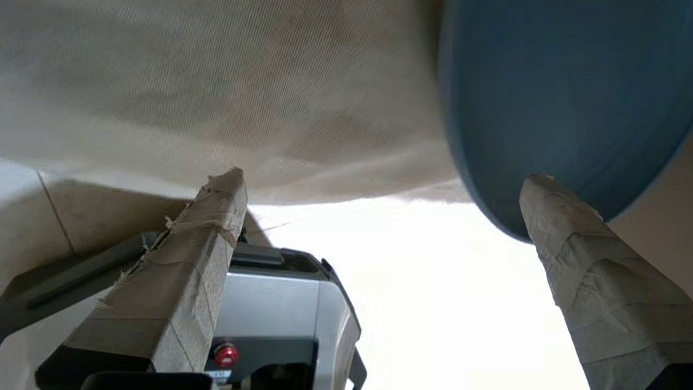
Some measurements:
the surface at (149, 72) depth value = 128 millimetres
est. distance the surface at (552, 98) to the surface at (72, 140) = 202 millimetres
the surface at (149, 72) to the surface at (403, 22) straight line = 91 millimetres
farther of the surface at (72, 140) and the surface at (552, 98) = the surface at (552, 98)
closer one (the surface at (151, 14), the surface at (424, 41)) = the surface at (151, 14)
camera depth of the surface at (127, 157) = 150 millimetres
